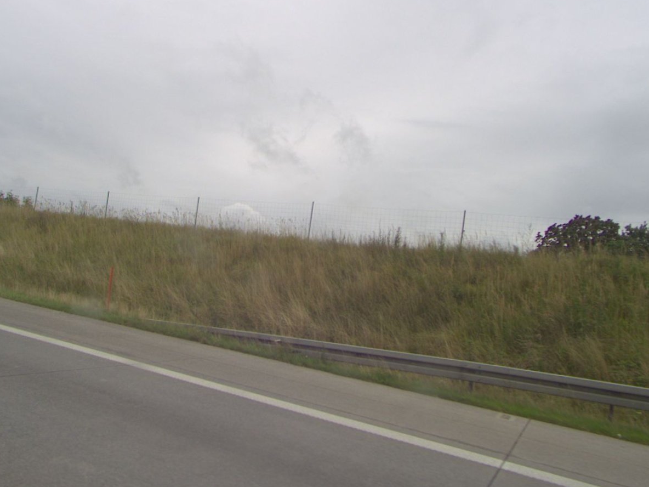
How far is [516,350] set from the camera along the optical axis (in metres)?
12.9

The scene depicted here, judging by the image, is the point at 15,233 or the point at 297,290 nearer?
the point at 297,290

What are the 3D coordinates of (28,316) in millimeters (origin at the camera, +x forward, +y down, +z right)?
(10633, 1452, -6141)

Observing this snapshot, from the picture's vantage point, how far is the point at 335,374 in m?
9.16

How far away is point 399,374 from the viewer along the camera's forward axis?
9.44 meters

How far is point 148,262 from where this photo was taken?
18749 mm

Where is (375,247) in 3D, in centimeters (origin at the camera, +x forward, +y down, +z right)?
(1793, 14, 162)

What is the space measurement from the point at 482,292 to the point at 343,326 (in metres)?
3.74

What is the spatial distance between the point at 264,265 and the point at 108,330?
7842mm

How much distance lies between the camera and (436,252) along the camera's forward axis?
16.2 metres

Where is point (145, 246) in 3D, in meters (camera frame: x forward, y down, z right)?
(20.48, 0.11, -6.97)

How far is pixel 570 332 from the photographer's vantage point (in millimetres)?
13143

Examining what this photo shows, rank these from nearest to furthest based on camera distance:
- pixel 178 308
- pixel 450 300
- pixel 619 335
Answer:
pixel 619 335 → pixel 450 300 → pixel 178 308

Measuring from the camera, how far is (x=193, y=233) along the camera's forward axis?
20674 mm

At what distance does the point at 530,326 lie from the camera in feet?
43.4

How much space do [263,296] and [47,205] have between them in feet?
50.3

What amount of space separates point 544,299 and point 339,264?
619 centimetres

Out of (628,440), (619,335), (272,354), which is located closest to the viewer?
(628,440)

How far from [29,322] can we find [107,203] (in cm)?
1506

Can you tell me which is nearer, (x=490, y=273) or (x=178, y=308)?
(x=490, y=273)

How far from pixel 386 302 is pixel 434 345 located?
2535mm

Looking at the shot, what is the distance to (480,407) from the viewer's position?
26.9ft

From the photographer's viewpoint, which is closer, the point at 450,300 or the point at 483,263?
the point at 450,300
